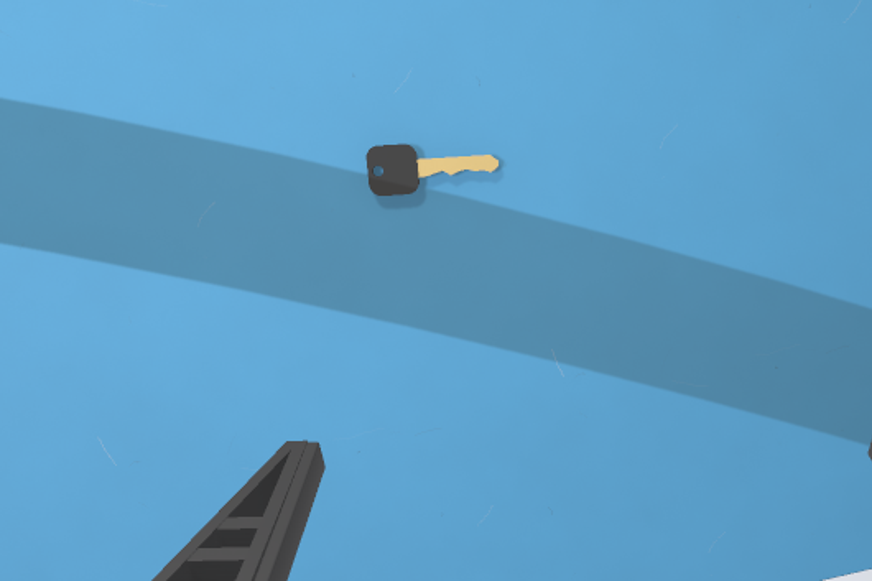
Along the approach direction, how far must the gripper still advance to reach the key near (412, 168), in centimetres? About 15.0 centimetres.
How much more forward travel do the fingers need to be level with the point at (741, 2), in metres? Around 0.191 metres to go.
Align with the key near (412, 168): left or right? Left!
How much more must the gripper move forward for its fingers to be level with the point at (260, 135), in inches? It's 5.9 inches.
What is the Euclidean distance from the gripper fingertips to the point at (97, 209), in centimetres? About 21.7 centimetres.
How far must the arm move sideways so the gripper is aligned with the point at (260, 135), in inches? 4.4 inches left, more or less.
